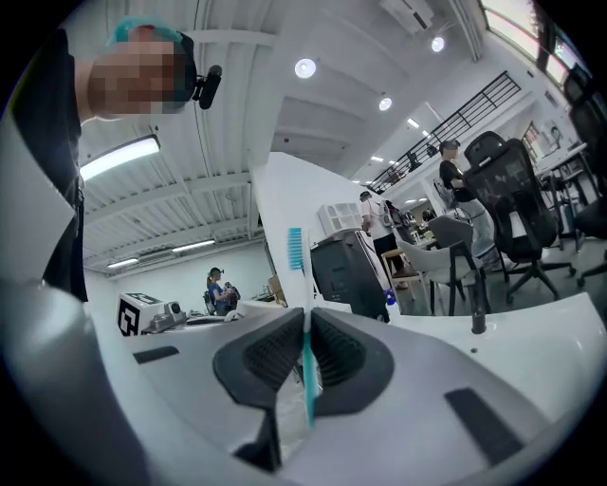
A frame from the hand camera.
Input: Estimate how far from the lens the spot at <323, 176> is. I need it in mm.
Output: 3487 millimeters
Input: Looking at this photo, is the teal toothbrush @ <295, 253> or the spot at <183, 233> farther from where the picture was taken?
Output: the spot at <183, 233>
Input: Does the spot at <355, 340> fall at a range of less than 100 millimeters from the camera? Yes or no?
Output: yes
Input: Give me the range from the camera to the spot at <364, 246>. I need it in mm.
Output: 1492 millimeters
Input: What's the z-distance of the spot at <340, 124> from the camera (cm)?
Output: 474.8 centimeters
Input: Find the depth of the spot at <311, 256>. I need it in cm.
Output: 166.3 centimeters
